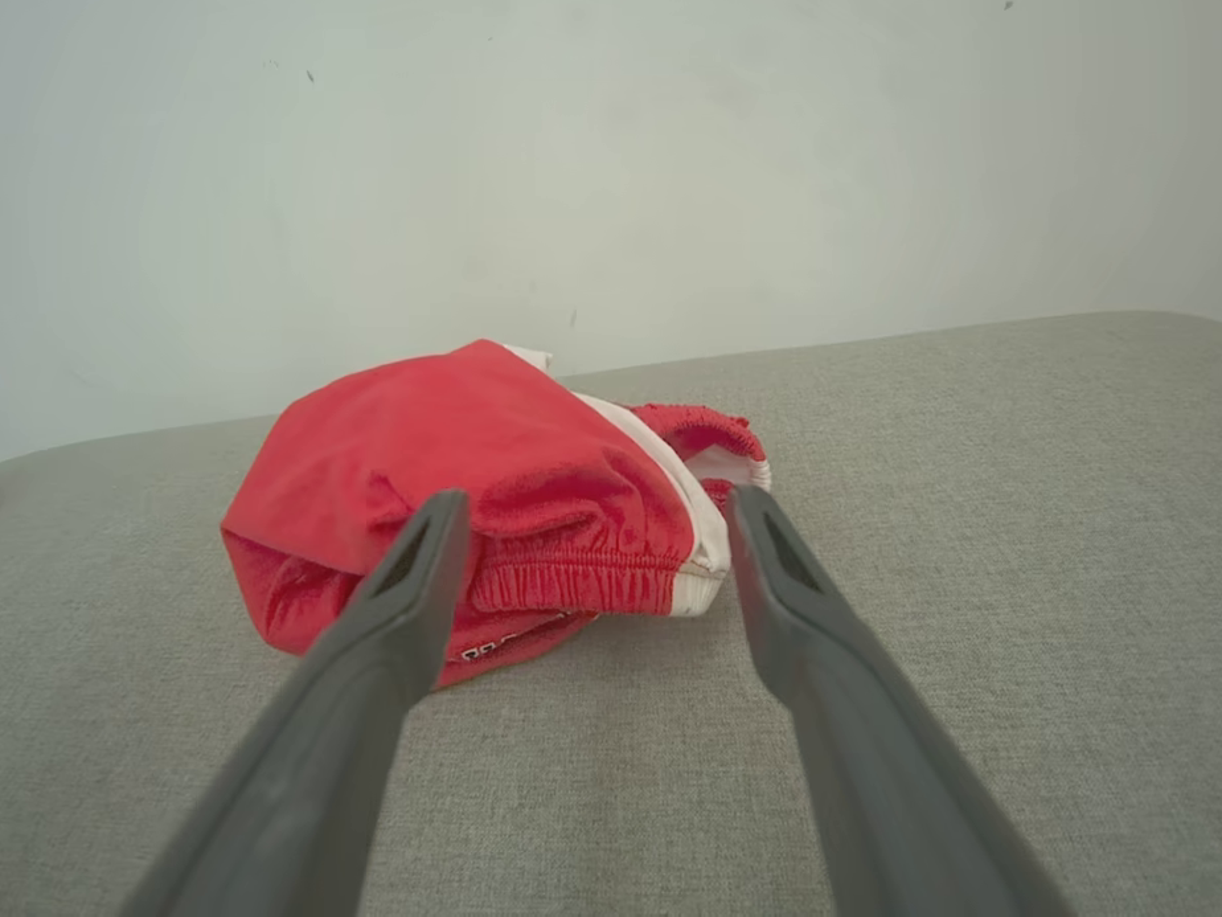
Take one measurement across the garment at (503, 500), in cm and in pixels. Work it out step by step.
True span ≈ 20.0 cm
Edge pixels: (237, 574), (749, 432)
Apparent span = sqrt((749 - 237)^2 + (574 - 432)^2) = 531 px
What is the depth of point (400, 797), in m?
0.205
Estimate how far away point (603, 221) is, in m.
0.596
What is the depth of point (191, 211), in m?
0.625
